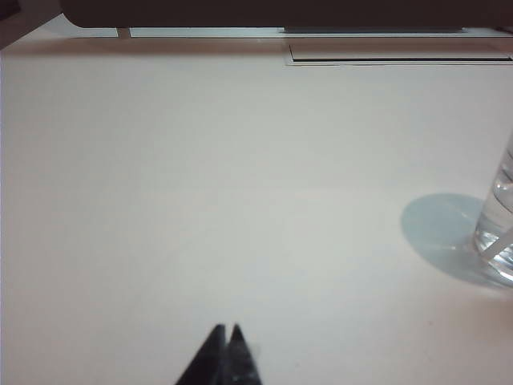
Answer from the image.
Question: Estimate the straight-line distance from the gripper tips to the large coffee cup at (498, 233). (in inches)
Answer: About 9.1 in from the large coffee cup at (498, 233).

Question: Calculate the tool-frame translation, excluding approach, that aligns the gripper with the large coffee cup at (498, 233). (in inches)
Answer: Aligning the claw with the large coffee cup at (498, 233) in the gripper's own frame takes 6.7 in to the right and 2.6 in down.

